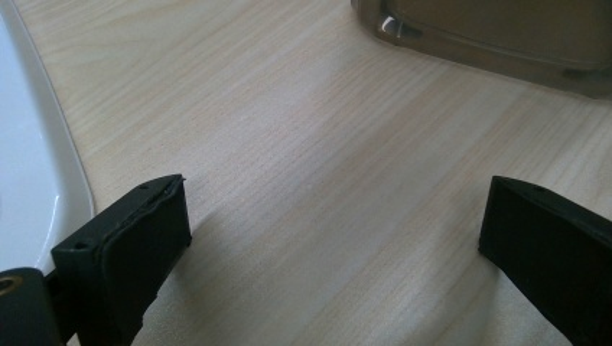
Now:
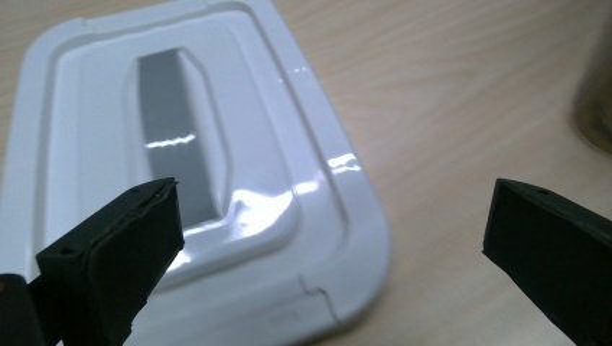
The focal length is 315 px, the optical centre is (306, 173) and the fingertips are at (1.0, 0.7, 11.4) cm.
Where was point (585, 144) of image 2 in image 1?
[371, 40]
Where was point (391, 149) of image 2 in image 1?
[121, 96]
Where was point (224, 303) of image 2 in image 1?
out of view
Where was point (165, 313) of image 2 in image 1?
out of view
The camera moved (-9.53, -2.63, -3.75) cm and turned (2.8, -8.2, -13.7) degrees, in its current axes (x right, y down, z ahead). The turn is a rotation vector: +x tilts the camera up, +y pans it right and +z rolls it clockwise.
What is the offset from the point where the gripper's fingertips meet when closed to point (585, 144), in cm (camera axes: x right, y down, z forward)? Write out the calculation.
In image 1: (371, 40)
Lens distortion: small
With the camera's turn undone = (371, 40) rotated by (-2.8, 8.2, 13.7) degrees = (447, 77)
Shift in x = 447 - 585 = -138 px
Pixels from centre = 447 - 306 = 141 px
Depth = (focal length * move right - pixels from centre * move ahead) / shift = (315 * (-9.53) - 141 * (-3.75)) / (-138) = (-3001.95 - (-528.75)) / (-138) = -2473.2 / (-138) = 17.9 cm
Right of the camera: about 16.1 cm
Down from the camera: about -1.6 cm
From the fingertips = (right, down, depth) - fingertips = (16.1, -1.6, 17.9) - (1.0, 0.7, 11.4) = (15.1, -2.3, 6.5) cm
Would closing now pinch that exact spot? no
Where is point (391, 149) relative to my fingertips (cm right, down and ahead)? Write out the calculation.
In image 1: (121, 96)
Lens distortion: small
With the camera's turn undone = (121, 96) rotated by (-2.8, 8.2, 13.7) degrees = (198, 83)
Shift in x = 198 - 391 = -193 px
Pixels from centre = 198 - 306 = -108 px
Depth = (focal length * move right - pixels from centre * move ahead) / shift = (315 * (-9.53) - (-108) * (-3.75)) / (-193) = (-3001.95 - 405) / (-193) = -3406.95 / (-193) = 17.7 cm
Right of the camera = (x - centre x) * depth / focal length = (391 - 306) * 17.7 / 315 = 4.8 cm
Down from the camera = (y - centre y) * depth / focal length = (149 - 173) * 17.7 / 315 = -1.3 cm
From the fingertips = (right, down, depth) - fingertips = (4.8, -1.3, 17.7) - (1.0, 0.7, 11.4) = (3.8, -2.0, 6.3) cm
Would closing now pinch that exact spot? no
